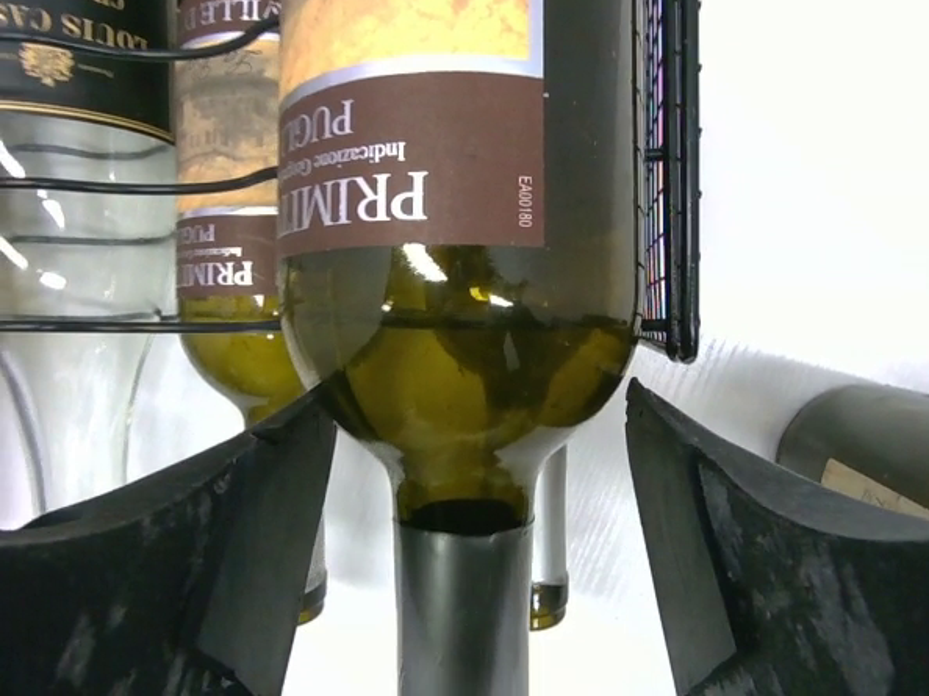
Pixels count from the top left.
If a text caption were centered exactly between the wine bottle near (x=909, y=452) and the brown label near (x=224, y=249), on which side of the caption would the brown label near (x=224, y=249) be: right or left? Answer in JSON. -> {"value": "left"}
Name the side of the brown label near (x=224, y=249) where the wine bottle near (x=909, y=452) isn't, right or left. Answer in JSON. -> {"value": "left"}
